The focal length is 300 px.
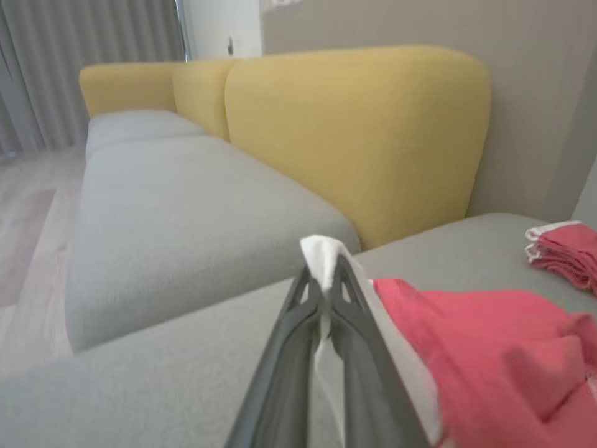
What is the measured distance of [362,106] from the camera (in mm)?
661

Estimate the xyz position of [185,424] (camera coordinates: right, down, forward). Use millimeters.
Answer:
(-95, 167, 250)

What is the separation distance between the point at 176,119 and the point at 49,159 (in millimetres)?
1465

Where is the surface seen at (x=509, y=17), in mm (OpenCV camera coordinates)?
(467, -460, 634)

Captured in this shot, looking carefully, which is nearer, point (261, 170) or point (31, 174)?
point (261, 170)

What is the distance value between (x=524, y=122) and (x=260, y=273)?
678mm

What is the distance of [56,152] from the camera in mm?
2851

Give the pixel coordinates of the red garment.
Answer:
(504, 361)

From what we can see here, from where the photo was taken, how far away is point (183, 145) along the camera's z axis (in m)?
1.261

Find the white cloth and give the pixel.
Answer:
(324,262)

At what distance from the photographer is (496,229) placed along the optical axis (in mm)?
553

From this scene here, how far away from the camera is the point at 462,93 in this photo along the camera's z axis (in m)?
0.608

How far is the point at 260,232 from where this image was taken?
2.010 ft

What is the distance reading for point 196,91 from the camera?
6.075 ft

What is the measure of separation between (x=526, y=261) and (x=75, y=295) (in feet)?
2.355

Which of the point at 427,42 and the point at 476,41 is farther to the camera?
the point at 427,42

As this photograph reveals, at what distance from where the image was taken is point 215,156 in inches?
43.13

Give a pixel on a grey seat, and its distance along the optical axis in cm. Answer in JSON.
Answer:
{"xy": [186, 211], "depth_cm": 67.3}

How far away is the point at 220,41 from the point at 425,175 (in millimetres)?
2190

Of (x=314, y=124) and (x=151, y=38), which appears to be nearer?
(x=314, y=124)
